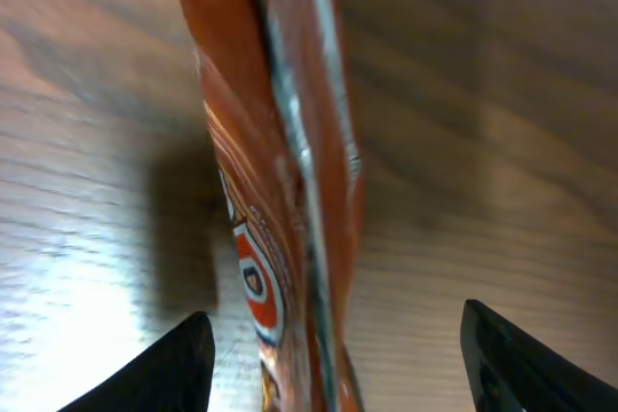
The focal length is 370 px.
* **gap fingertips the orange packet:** 34 millimetres.
